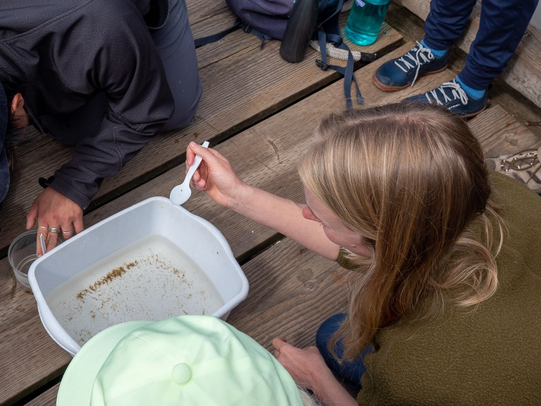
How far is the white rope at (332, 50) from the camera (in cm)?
182.8
